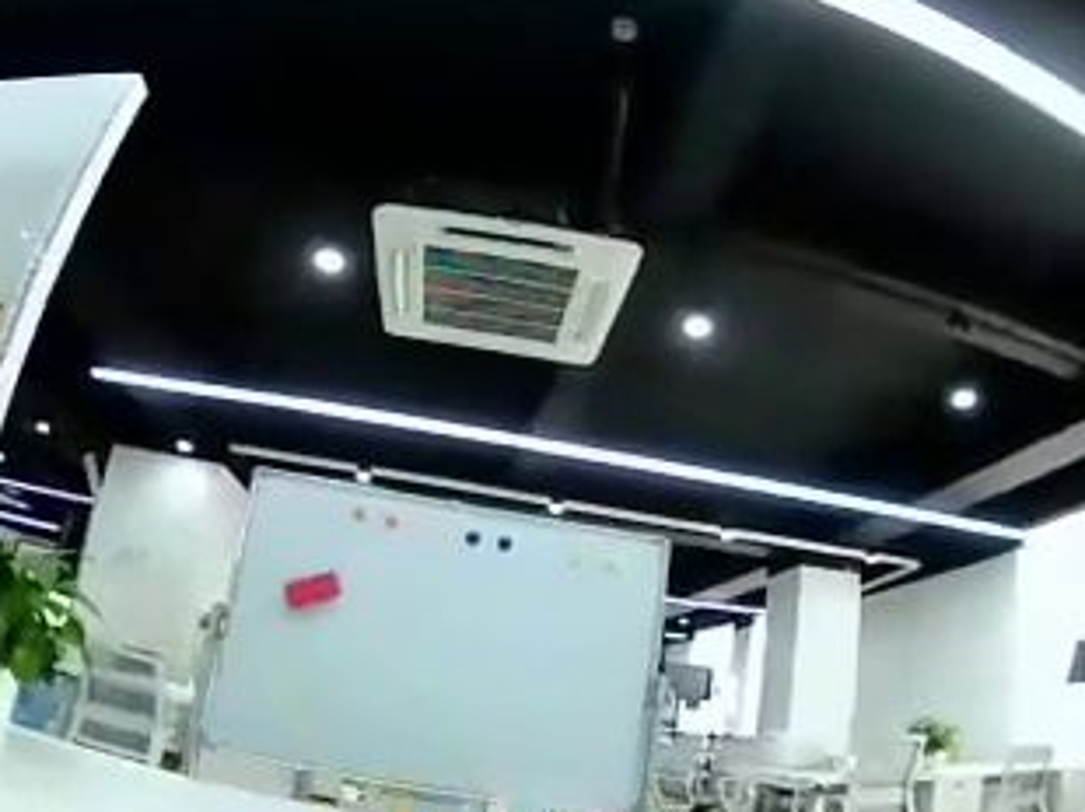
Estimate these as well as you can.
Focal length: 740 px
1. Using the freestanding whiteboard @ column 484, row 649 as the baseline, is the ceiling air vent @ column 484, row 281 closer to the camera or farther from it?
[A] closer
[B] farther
[B]
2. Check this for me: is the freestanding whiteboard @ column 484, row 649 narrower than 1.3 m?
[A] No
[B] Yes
[B]
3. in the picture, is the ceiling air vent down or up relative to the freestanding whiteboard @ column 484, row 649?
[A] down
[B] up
[B]
